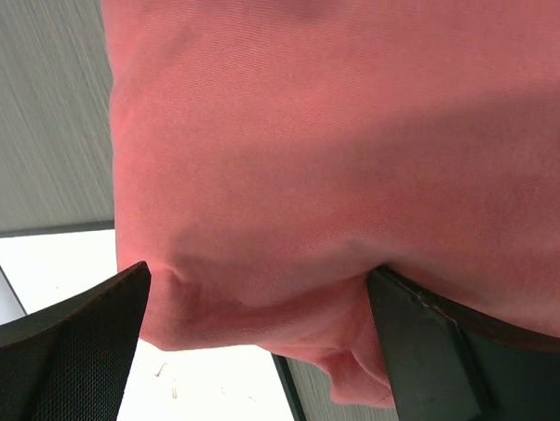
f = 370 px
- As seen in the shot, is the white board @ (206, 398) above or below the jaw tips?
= Below
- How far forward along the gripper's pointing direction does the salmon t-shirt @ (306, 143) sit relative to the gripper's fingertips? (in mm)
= 18
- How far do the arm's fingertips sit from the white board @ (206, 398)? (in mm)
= 187
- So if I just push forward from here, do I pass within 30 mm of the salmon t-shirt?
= Nope
